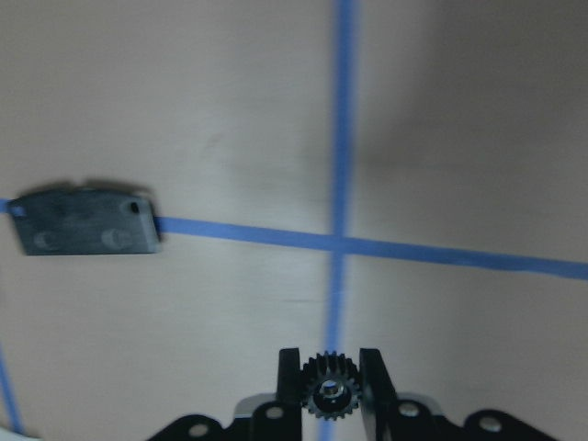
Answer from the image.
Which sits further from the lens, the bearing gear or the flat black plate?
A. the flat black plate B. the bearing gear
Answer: A
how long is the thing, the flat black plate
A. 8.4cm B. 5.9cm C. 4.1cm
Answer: A
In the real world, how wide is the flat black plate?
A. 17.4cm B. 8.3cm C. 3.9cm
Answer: C
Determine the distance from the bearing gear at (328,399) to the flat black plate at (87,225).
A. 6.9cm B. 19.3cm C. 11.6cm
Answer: B
